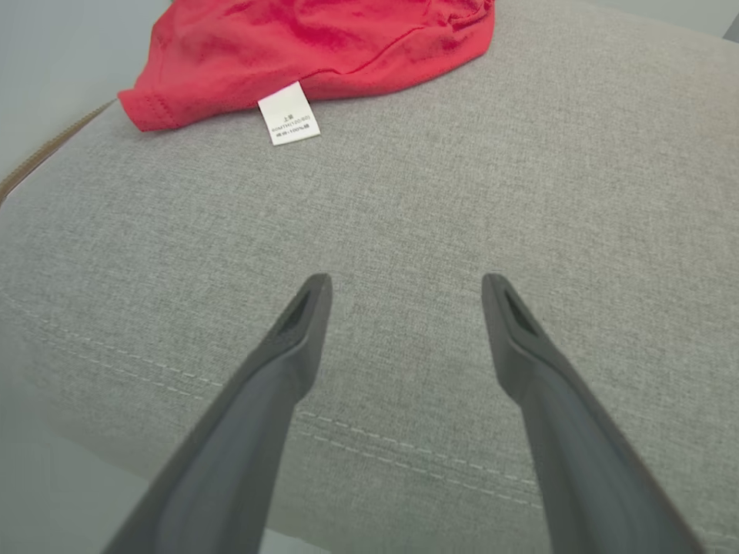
what depth is the spot at (347, 81) at
I need it in millimeters. 211
What's the distance to the spot at (376, 261) from the camera position in millimeters? 168
If I'm looking through this camera, how far away is the spot at (668, 479) in millimeters? 132
Determine the distance from the spot at (668, 479) to the spot at (376, 261). I need it in millimeters. 142
Tell me the distance from the viewpoint to the spot at (512, 72). I need it in millimeters. 243
